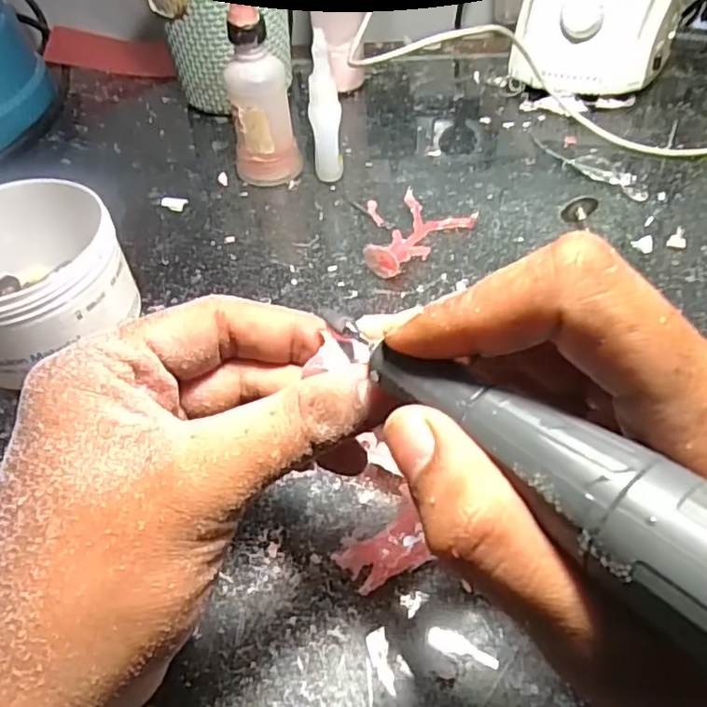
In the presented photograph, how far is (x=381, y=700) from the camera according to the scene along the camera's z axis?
0.674ft

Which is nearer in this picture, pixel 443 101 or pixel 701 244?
pixel 701 244

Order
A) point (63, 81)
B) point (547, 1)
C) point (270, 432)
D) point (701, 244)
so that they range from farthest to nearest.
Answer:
point (63, 81), point (547, 1), point (701, 244), point (270, 432)

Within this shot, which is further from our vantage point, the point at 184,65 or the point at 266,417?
the point at 184,65

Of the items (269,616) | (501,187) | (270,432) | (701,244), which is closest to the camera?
(270,432)

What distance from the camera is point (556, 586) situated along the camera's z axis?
119 millimetres

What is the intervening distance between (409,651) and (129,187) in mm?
341

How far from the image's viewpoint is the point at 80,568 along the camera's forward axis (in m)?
0.142

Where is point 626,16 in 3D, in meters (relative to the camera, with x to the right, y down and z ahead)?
(0.187, -0.232, 0.426)

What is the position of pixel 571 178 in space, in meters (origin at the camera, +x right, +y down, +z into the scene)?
(0.140, -0.112, 0.398)

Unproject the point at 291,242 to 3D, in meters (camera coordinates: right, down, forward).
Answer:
(-0.037, -0.066, 0.369)

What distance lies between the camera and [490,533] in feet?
0.387

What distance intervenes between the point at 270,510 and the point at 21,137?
370 millimetres

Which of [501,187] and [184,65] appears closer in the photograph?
[501,187]

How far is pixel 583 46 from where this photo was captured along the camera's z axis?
437 millimetres

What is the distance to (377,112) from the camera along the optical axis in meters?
0.467

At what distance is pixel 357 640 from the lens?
0.219 metres

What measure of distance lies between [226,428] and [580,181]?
321 millimetres

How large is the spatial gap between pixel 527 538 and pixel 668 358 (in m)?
0.043

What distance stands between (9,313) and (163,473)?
0.164 meters

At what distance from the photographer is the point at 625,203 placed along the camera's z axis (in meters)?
0.377

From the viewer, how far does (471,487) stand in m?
0.123

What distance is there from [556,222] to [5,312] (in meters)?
0.296
